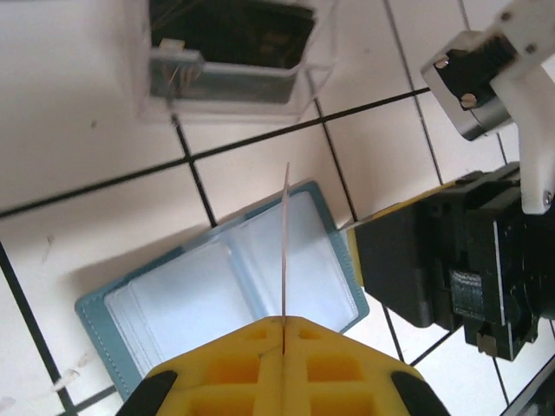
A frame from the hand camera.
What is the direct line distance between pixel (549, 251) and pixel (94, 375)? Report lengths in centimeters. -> Roughly 20.7cm.
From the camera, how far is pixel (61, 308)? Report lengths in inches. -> Roughly 6.5in.
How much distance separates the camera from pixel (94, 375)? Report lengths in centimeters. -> Roughly 17.1cm.
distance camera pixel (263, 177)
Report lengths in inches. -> Roughly 8.6in.
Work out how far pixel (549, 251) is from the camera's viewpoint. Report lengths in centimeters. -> Roughly 12.2cm.
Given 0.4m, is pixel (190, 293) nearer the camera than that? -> Yep.
